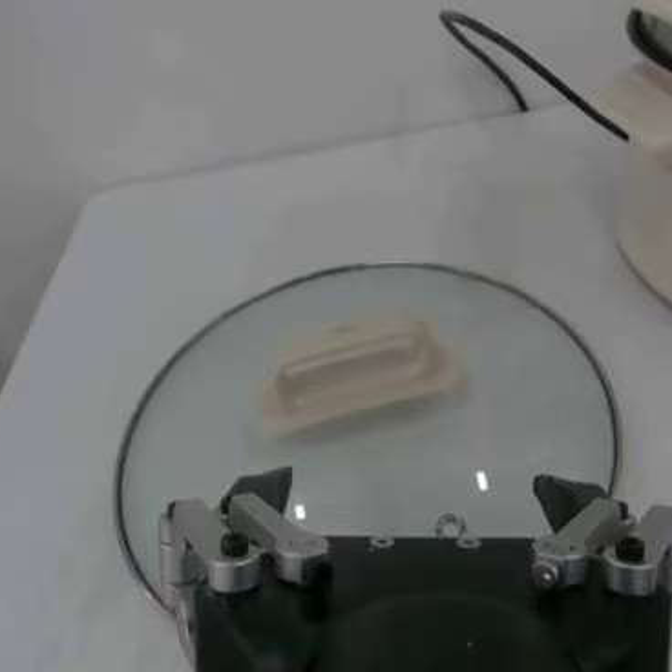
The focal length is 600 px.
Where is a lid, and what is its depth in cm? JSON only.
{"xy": [393, 378], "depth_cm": 32.7}
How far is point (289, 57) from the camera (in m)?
0.56
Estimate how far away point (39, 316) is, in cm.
47.3
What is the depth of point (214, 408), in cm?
36.8
